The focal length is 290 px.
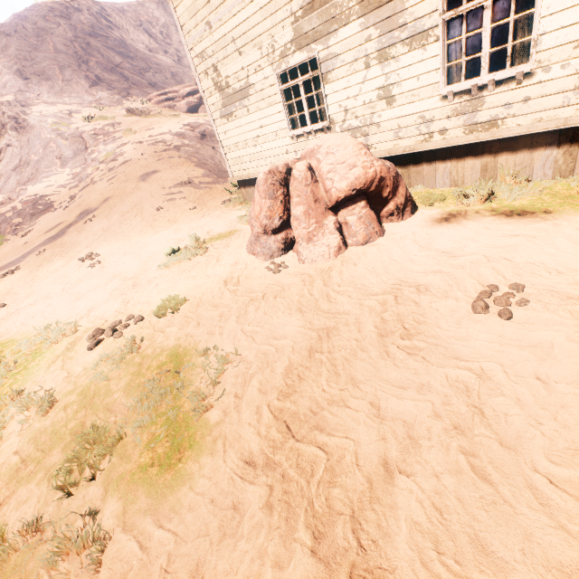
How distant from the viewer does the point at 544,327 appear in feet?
8.70

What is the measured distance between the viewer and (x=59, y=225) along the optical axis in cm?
1535

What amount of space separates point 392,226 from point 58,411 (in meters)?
5.85

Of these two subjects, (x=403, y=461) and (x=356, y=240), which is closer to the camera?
(x=403, y=461)

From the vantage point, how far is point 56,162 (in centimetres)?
2284

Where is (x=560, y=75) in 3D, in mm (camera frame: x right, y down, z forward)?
(4281, -3381, 4574)

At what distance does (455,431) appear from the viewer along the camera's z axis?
82.4 inches

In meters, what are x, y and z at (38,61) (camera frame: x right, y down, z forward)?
(-28.51, -25.94, 32.88)

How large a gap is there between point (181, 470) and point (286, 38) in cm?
881

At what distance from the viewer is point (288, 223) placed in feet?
19.0

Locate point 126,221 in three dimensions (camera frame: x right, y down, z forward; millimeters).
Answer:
(-7249, -3032, 12852)

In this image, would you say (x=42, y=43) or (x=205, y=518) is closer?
(x=205, y=518)

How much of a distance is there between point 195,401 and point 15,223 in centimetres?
2381

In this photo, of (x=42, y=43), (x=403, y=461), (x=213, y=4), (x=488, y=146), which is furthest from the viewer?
(x=42, y=43)

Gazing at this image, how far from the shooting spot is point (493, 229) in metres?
4.45

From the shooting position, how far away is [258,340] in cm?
366

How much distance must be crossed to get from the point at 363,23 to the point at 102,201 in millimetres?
15444

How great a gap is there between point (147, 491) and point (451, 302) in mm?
3438

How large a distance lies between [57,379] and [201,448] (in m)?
3.00

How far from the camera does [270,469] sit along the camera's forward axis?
7.32 ft

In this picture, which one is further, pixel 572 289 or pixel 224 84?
pixel 224 84

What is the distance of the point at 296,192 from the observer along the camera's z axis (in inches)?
216

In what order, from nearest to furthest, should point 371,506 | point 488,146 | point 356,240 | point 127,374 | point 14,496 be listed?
point 371,506, point 14,496, point 127,374, point 356,240, point 488,146
